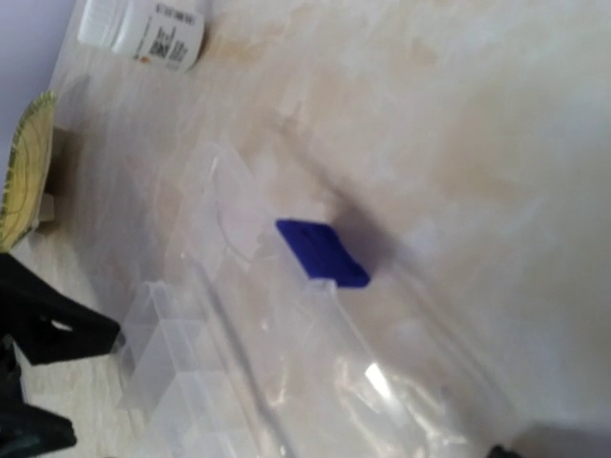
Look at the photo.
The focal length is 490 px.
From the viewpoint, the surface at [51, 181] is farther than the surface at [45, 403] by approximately 9 cm.
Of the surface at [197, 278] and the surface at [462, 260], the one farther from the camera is the surface at [197, 278].
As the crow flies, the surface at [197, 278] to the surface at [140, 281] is 6 cm.
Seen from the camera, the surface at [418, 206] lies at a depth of 12 cm.
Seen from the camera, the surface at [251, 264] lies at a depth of 18 cm.
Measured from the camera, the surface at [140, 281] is 25 cm away.
